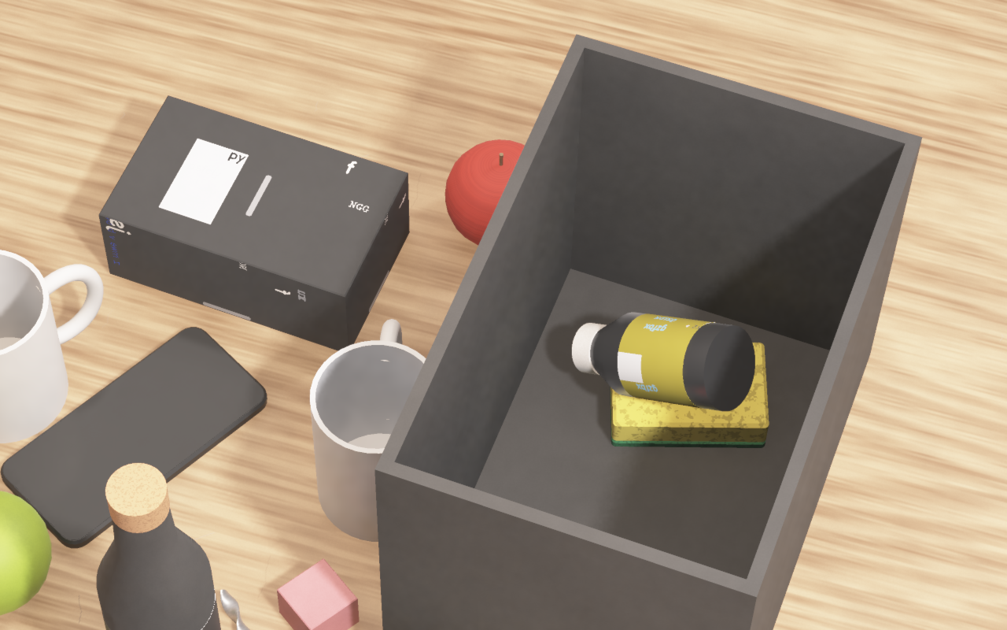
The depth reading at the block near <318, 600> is 151 cm.
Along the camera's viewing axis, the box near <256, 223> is 161 cm out.
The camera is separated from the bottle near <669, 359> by 153 cm.
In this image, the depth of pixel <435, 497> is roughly 134 cm.
